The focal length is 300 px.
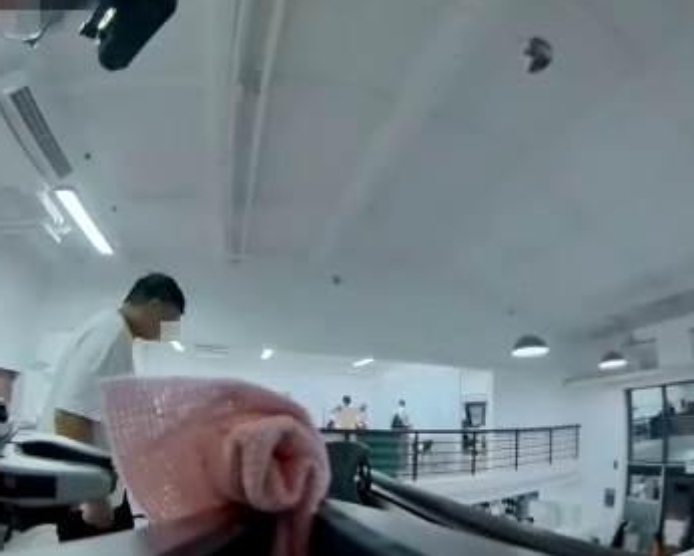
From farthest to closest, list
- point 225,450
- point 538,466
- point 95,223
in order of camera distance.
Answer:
1. point 538,466
2. point 95,223
3. point 225,450

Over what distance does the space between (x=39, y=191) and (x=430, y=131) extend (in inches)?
131.53

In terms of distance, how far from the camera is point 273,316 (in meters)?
4.004

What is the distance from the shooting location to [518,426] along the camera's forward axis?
15.716 ft

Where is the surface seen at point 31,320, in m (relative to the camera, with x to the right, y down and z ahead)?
(-4.248, 0.338, 2.797)

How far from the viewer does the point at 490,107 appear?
2.423m

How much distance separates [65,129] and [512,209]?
4.488m

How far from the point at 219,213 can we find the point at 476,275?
3.633 metres

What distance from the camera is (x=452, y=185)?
3.203 metres

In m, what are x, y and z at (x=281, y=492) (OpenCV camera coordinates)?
(-0.019, 0.068, 0.079)

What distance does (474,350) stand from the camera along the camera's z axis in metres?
4.745

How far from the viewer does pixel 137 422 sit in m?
0.078

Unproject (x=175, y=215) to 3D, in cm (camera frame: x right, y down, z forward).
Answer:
(-198.2, -80.9, 327.5)

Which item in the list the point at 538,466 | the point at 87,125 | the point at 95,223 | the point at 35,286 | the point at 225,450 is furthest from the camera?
the point at 538,466

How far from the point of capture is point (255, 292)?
4.015 metres

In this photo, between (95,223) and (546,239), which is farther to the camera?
(546,239)

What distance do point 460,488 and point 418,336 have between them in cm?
238.9

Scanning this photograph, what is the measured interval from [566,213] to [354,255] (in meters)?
2.716

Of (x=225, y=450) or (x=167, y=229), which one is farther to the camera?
(x=167, y=229)

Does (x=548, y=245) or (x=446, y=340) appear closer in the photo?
(x=548, y=245)

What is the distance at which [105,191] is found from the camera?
269.7 cm

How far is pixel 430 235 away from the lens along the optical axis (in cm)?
389.4

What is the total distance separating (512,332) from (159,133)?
5578mm
